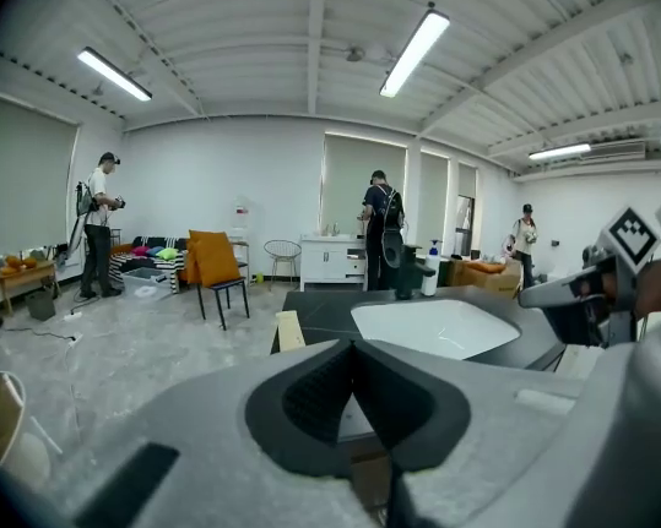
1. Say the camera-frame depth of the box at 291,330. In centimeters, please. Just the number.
38.9
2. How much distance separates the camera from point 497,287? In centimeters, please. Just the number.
215.4
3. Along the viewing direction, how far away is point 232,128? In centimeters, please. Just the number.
248.7
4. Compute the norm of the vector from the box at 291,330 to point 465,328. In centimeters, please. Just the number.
44.9
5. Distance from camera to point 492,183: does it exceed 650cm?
No.
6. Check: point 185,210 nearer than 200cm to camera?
No.
